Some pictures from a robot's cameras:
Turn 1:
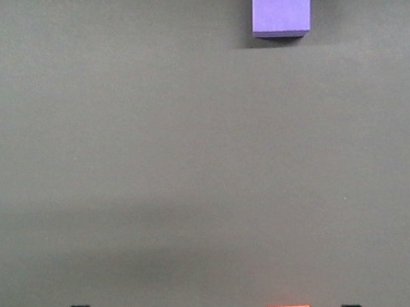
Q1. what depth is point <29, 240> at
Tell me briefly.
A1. 23.5 inches, roughly.

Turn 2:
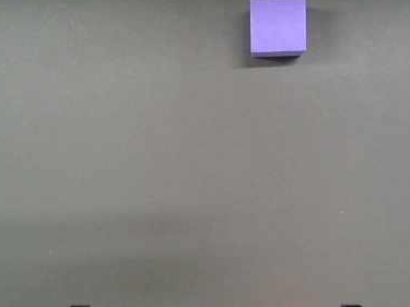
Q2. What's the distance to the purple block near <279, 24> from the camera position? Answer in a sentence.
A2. It's 18.8 inches away.

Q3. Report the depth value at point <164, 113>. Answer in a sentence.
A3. The camera is 22.1 inches from point <164, 113>.

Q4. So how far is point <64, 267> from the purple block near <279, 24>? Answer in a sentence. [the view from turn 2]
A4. I'd say 17.1 inches.

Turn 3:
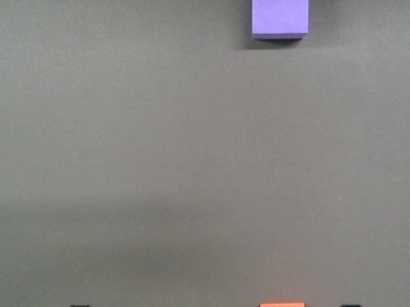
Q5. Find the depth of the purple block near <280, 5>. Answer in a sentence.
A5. The purple block near <280, 5> sits about 18.5 inches away.

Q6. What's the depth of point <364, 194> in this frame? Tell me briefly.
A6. 21.2 inches or so.

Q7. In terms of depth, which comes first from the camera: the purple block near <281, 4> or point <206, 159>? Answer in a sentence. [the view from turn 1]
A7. The purple block near <281, 4> is nearer the lens.

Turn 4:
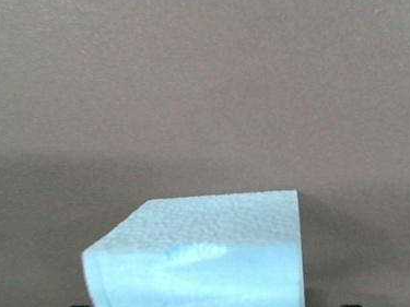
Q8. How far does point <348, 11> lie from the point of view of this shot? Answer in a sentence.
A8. I'd say 5.9 inches.

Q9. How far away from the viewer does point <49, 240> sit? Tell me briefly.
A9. About 7.1 inches from the camera.

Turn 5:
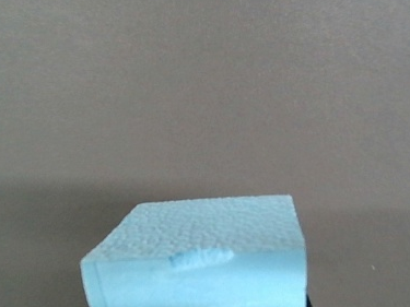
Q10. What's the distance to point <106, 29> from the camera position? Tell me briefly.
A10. Somewhere near 10.9 inches.

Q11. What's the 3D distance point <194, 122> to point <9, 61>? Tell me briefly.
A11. Close to 4.9 inches.

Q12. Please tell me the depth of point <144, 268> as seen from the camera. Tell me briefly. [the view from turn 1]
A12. Depth: 22.9 inches.

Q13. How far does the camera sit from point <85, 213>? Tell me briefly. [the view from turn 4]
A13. 6.9 inches, roughly.

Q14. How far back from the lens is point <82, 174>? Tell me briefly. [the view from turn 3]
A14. Depth: 23.1 inches.

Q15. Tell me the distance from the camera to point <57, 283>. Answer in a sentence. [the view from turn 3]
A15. The camera is 24.3 inches from point <57, 283>.

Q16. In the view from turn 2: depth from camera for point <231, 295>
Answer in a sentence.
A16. That's 22.7 inches.

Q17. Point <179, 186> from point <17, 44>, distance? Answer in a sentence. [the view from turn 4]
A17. My estimate is 3.3 inches.

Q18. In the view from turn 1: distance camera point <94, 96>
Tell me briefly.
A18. Roughly 21.9 inches from the viewpoint.

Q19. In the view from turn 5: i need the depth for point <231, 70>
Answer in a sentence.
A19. That's 10.7 inches.

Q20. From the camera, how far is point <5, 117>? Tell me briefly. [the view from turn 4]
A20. 6.9 inches.

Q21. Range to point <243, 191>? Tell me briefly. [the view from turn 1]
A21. 21.6 inches.

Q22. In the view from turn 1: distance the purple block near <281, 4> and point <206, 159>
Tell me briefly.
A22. roughly 8.2 inches

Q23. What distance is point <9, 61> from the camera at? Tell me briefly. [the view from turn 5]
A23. Around 11.1 inches.

